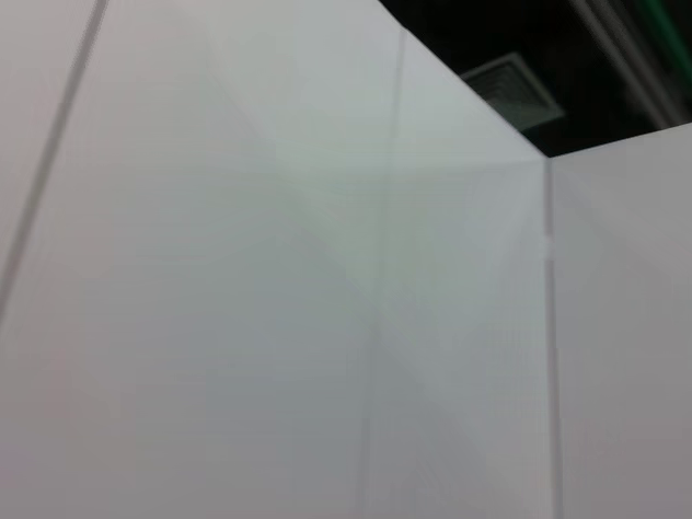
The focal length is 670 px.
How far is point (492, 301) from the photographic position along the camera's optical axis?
981 mm

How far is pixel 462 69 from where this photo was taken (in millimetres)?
3679

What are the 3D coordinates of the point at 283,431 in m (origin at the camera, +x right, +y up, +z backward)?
(-0.059, -0.161, -0.622)

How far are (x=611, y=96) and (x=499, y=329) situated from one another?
10.506 ft

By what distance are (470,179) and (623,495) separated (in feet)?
1.626

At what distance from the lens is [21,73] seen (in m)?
0.516

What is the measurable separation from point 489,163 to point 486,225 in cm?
12.7

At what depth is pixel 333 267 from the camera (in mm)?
749

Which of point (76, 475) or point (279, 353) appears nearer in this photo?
point (76, 475)

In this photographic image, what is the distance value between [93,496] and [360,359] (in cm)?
34.3

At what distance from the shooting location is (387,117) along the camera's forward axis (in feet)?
3.003

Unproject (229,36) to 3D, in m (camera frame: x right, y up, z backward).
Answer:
(-0.123, 0.236, -0.710)

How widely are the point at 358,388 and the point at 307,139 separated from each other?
288 mm

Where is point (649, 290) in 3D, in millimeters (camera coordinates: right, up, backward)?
(453, -47, -1010)

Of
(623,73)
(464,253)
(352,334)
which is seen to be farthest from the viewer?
(623,73)

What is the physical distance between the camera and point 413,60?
1.005m

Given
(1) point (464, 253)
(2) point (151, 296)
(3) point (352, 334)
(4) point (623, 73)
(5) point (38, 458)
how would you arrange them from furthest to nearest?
(4) point (623, 73) > (1) point (464, 253) > (3) point (352, 334) > (2) point (151, 296) > (5) point (38, 458)

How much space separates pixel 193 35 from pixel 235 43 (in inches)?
2.31

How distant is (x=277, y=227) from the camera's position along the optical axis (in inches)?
27.44

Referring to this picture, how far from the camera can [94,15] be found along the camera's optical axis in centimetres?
58.2

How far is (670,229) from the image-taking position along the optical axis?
1047mm

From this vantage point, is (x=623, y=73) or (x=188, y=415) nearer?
(x=188, y=415)

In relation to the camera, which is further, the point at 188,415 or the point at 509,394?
the point at 509,394
